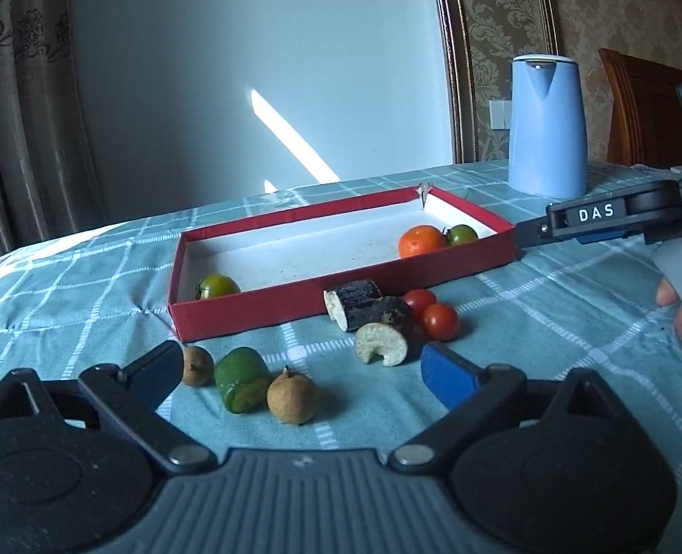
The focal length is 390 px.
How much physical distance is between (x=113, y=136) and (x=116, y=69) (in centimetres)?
23.7

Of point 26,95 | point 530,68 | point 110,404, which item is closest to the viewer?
point 110,404

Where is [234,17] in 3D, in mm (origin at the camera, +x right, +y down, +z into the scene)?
(-313, -802, 958)

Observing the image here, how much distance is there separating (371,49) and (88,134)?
99.4cm

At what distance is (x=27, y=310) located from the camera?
0.323 metres

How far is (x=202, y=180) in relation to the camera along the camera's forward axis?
1177 mm

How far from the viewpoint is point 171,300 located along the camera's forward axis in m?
0.272

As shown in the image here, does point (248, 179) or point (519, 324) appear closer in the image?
point (519, 324)

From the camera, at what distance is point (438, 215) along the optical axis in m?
0.473

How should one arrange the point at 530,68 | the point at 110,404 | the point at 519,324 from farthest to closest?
1. the point at 530,68
2. the point at 519,324
3. the point at 110,404

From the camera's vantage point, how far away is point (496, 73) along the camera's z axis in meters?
0.971

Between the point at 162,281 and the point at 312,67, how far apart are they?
928 millimetres

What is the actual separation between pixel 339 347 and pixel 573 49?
1.340 metres

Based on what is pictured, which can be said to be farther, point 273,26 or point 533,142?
point 273,26

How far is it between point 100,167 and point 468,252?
128.2 cm

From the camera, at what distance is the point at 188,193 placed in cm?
119.2

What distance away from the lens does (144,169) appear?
113.9 cm

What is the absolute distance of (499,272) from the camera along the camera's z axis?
337 millimetres

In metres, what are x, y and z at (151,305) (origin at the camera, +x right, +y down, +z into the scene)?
(-0.176, 0.029, 0.330)

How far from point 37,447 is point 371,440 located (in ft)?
0.536

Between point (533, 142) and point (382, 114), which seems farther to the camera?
point (382, 114)

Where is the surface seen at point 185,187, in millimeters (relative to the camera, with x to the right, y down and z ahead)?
(-517, -296, 1184)

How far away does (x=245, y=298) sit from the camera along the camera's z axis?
271 millimetres
